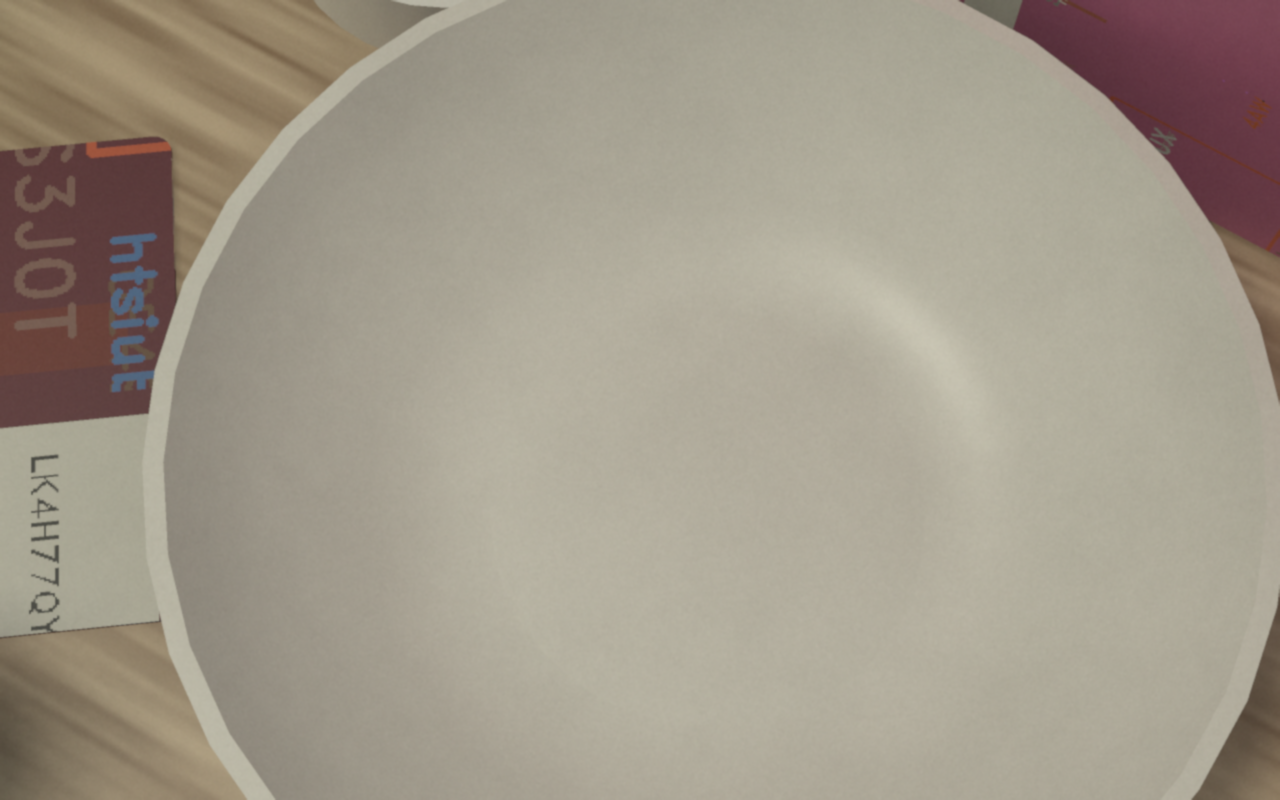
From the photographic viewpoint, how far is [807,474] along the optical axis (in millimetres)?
322

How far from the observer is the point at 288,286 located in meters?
0.309

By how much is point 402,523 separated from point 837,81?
99mm

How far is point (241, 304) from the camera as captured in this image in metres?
0.303

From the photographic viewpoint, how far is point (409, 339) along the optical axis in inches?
12.72

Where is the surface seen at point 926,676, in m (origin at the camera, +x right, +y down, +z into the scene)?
(0.044, 0.043, 0.310)

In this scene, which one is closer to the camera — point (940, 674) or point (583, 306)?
point (940, 674)

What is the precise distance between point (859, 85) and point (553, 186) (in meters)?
0.052

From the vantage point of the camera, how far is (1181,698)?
0.281m

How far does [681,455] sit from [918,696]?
0.175 ft

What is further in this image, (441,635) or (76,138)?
(76,138)

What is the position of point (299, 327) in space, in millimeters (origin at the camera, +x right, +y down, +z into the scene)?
(-53, -11, 311)

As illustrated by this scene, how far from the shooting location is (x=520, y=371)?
1.077ft

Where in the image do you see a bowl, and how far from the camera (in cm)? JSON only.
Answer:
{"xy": [713, 424], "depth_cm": 32.5}

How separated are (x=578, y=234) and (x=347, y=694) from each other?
86mm

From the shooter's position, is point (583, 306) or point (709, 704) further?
point (583, 306)

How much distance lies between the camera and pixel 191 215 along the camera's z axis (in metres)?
0.343

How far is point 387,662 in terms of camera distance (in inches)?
11.99
